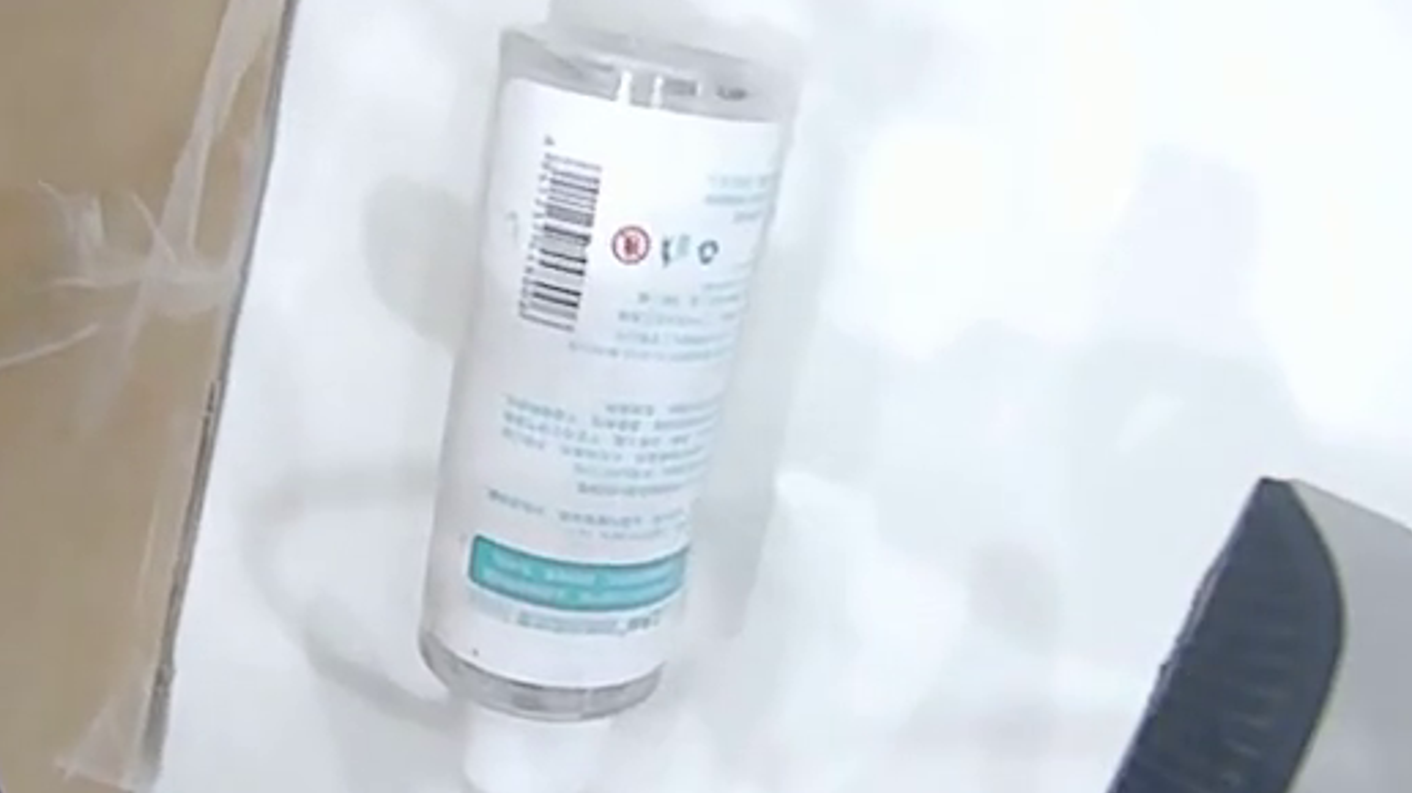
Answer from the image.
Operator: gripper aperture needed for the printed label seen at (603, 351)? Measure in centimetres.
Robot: 3.6 centimetres.
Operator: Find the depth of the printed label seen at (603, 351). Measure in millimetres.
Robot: 175 millimetres.
